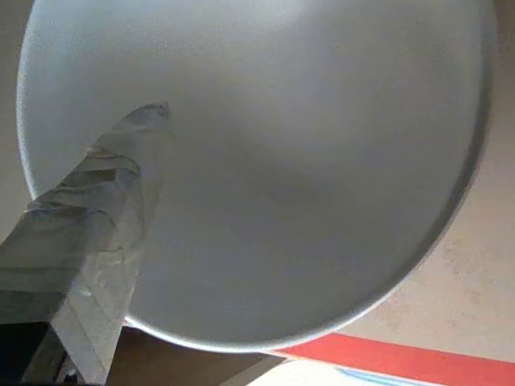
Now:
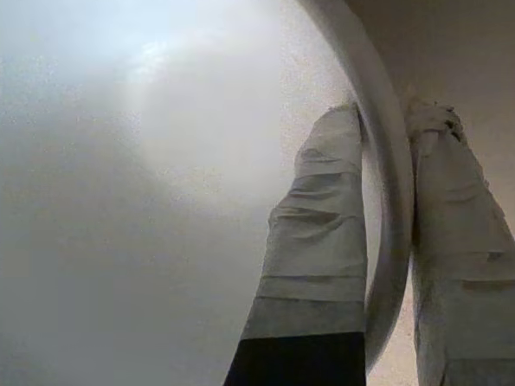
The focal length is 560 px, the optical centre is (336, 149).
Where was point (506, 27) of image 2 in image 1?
out of view
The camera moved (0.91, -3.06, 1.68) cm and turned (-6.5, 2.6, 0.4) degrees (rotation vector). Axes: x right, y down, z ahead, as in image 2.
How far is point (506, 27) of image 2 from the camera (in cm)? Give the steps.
Same point in image 1: out of view, so can't triangulate
Estimated depth ≈ 14.2 cm
